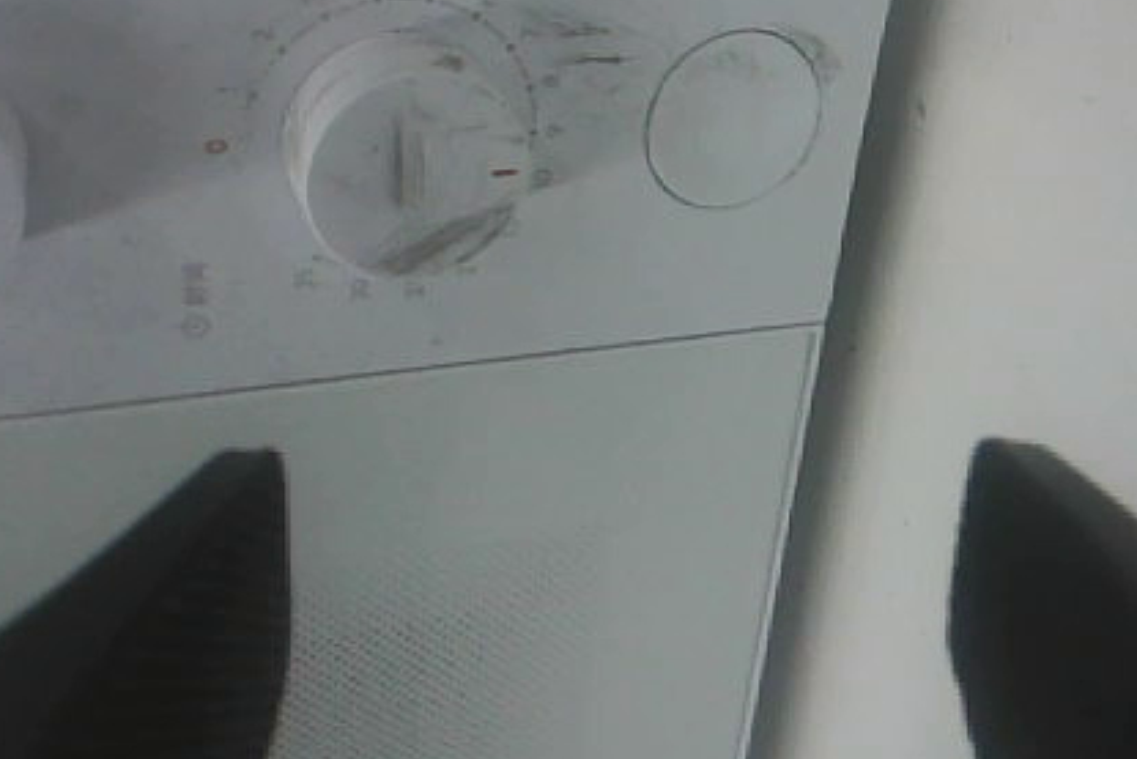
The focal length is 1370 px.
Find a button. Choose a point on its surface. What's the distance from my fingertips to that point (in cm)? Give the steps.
Where the fingertips would meet: pixel (620, 543), depth: about 12.0 cm
Button: pixel (735, 119), depth: about 24.8 cm
Ahead = object depth - fingertip depth = 24.8 - 12.0 = 12.8 cm
Right of the fingertips: about 2.1 cm
Down from the fingertips: about -4.4 cm
Total distance = sqrt(ahead^2 + right^2 + down^2) = sqrt(12.8^2 + 2.1^2 + (-4.4)^2) = 13.7 cm
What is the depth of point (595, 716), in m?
0.30
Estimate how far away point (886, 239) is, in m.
0.29
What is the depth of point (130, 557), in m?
0.10
